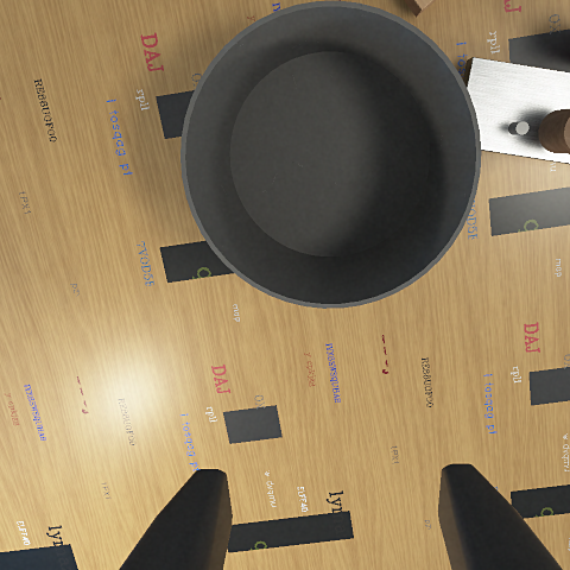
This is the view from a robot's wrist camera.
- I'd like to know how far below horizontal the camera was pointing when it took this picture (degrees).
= 75
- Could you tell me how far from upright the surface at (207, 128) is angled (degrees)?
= 4
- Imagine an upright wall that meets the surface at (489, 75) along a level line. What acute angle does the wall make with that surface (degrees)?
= 90
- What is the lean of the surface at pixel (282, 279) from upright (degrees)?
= 3
